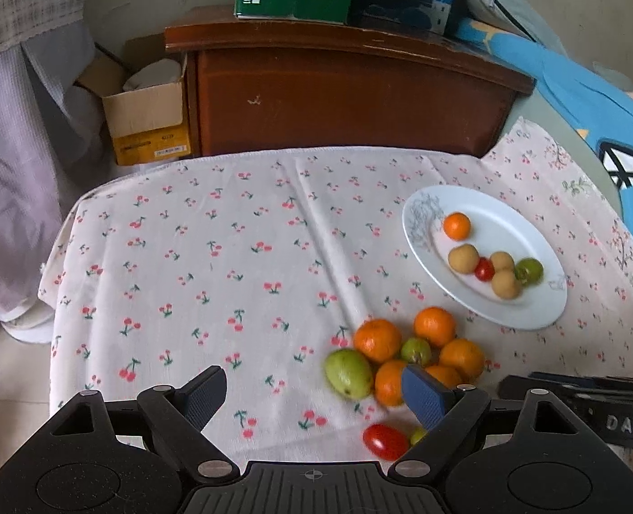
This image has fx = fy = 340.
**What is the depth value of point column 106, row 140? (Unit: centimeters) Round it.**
46 cm

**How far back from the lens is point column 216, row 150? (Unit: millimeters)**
386 mm

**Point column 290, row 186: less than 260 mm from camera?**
No

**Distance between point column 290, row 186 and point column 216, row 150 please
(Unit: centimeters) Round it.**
11 cm

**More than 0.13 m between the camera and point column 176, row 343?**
Yes

